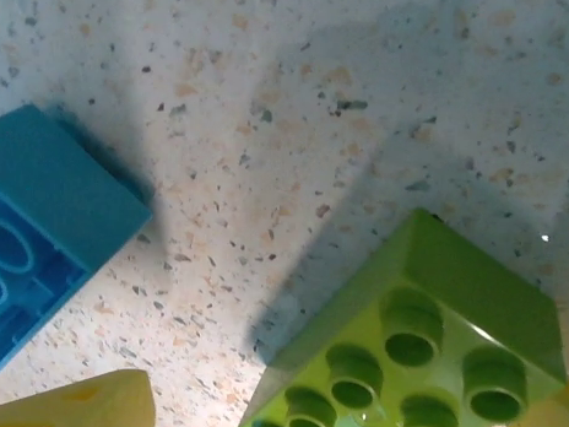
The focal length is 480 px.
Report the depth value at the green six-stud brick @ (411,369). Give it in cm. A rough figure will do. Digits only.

8

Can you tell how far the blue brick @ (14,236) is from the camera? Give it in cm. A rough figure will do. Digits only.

10

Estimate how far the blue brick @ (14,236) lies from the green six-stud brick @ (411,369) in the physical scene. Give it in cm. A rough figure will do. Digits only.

8

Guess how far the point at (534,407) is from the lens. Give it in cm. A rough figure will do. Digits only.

8

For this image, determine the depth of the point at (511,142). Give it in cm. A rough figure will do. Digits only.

7

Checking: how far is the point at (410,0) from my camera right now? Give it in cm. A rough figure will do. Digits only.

7

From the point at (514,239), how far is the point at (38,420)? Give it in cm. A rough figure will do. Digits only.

8

